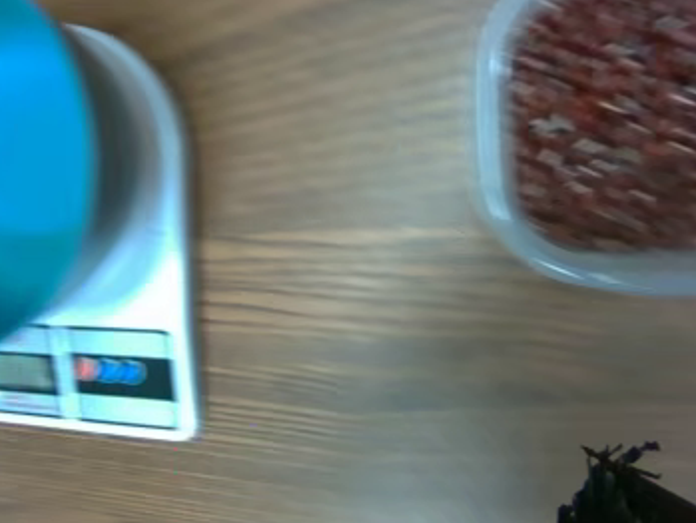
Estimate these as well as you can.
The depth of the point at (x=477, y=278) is 12.2 inches.
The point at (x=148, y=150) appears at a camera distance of 11.8 inches.
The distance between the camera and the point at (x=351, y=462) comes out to 13.0 inches.
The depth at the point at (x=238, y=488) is 13.6 inches.
